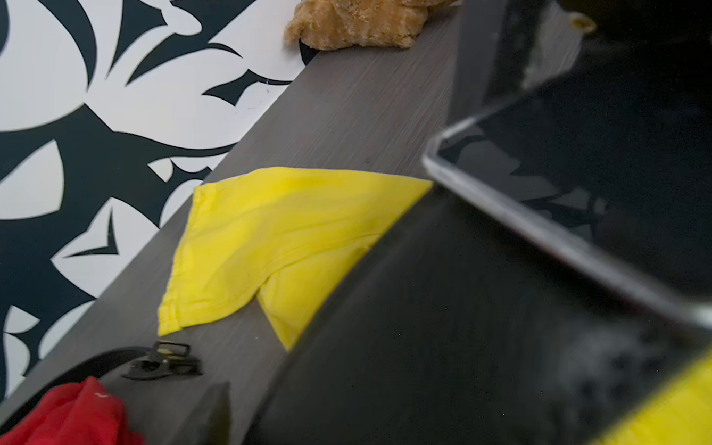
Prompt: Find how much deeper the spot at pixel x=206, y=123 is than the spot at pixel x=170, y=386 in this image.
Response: 21.4 cm

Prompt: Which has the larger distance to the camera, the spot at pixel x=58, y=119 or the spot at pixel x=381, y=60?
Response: the spot at pixel x=381, y=60

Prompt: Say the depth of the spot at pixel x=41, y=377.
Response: 39.0 cm

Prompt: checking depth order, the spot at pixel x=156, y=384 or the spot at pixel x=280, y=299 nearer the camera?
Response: the spot at pixel x=280, y=299

